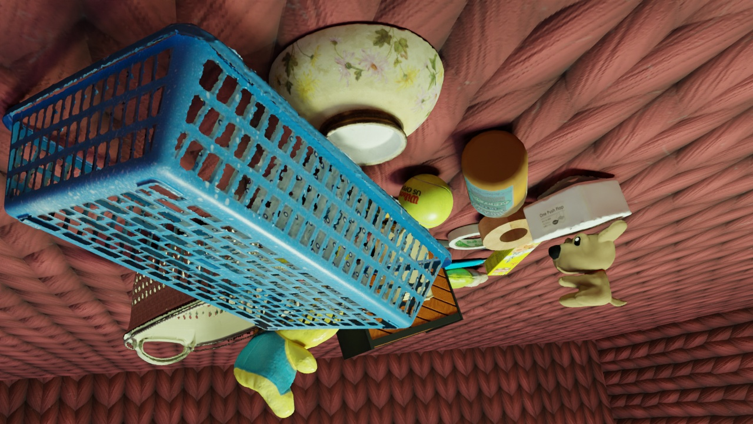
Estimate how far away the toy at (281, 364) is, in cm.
85.9
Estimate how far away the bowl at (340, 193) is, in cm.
62.9
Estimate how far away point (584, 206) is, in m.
0.684
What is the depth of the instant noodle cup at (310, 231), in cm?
71.1
